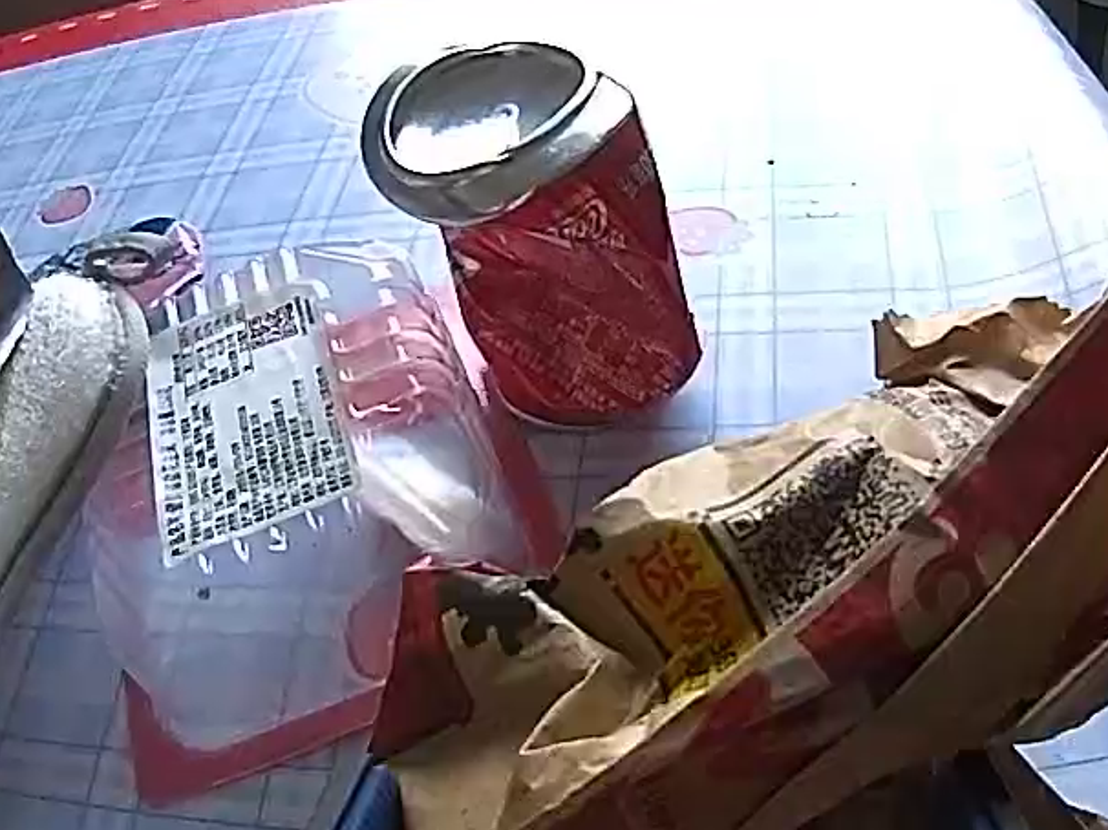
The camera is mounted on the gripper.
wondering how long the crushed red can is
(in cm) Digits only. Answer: 9.9
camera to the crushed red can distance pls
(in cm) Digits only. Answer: 22.6
